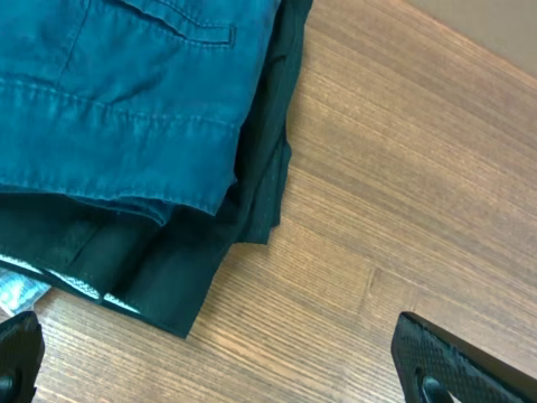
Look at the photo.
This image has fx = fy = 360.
<question>Fingertips to the black garment @ x=100, y=252, what's the distance?</question>
<answer>8.0 cm</answer>
<question>Fingertips to the blue garment @ x=77, y=99, what's the distance?</question>
<answer>10.8 cm</answer>
